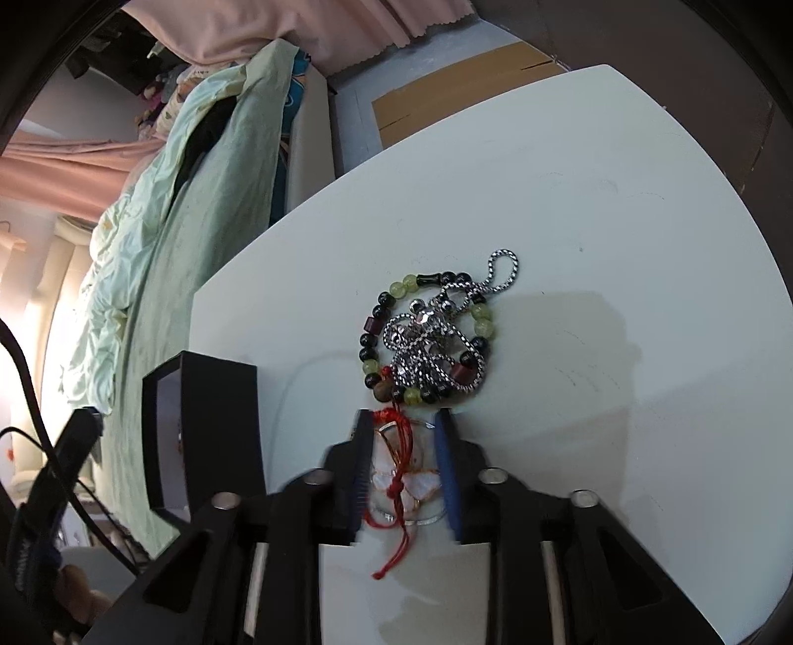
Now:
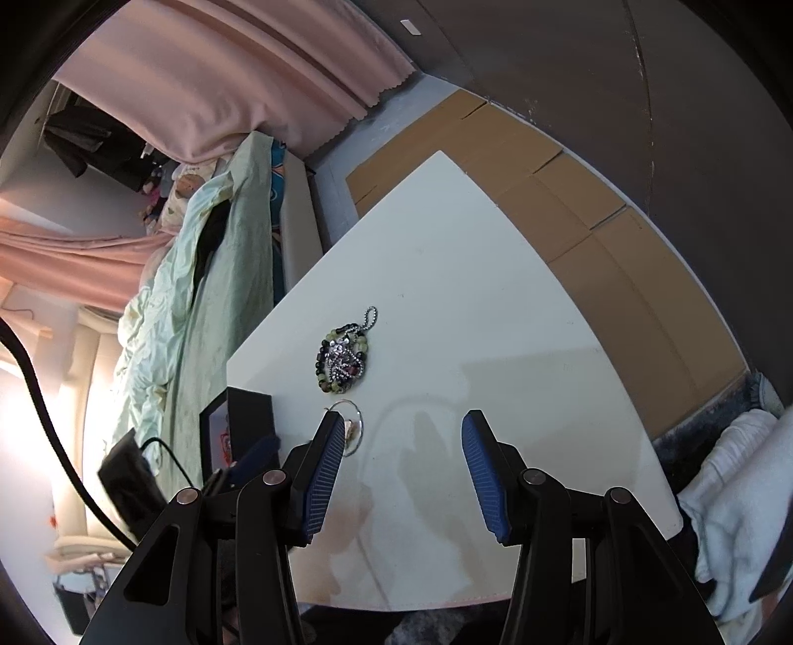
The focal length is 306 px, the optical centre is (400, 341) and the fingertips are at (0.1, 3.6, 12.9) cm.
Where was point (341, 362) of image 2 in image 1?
[432, 348]
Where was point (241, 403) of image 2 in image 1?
[202, 374]
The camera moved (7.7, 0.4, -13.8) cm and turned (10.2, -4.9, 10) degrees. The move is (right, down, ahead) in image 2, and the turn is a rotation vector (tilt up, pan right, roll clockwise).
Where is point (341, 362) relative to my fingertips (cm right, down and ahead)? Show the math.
Same point in image 1: (432, 348)
Lens distortion: small
Without the rotation = (432, 348) rotated by (-10.2, 4.9, -10) degrees = (465, 395)
Shift in x = 465 − 341 = 124 px
Pixels from centre = 465 − 400 = 65 px
Depth = (focal length × move right − pixels from centre × move ahead) ÷ shift = (306 × 7.7 − 65 × (-13.8)) ÷ 124 = (2356.2 − (-897)) ÷ 124 = 3253.2 ÷ 124 = 26.2 cm
Right of the camera = (x − centre x) × depth ÷ focal length = (341 − 400) × 26.2 ÷ 306 = -5.1 cm
Down from the camera = (y − centre y) × depth ÷ focal length = (362 − 341) × 26.2 ÷ 306 = 1.8 cm
Offset = (right, down, depth) − fingertips = (-5.1, 1.8, 26.2) − (0.1, 3.6, 12.9) = (-5.2, -1.8, 13.3) cm
Between the fingers? no
